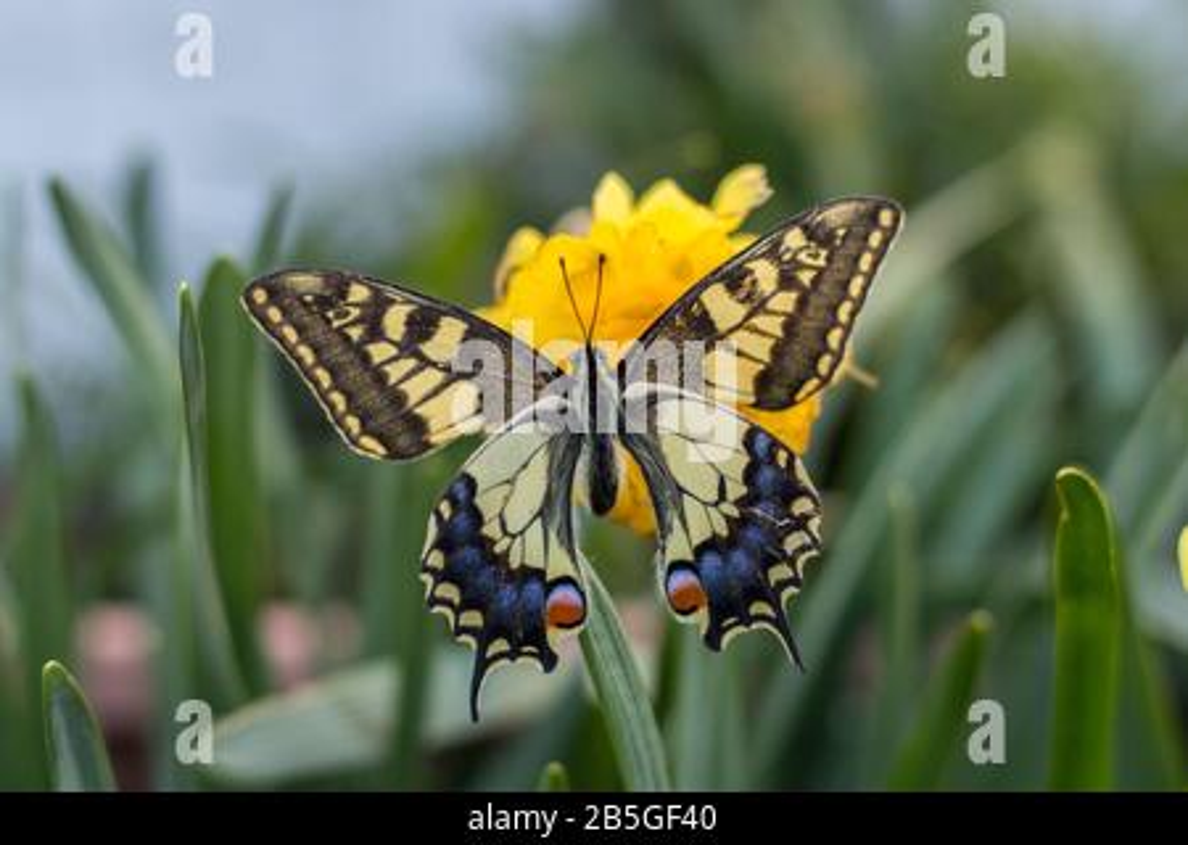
The yellow flower seen at (632, 281) — depth?
332 millimeters.
Is the yellow flower seen at (632, 281) small enough across to fit a 70 millimeters opening? Reply YES or NO.
YES.
camera to the butterfly distance pls
314 millimeters.
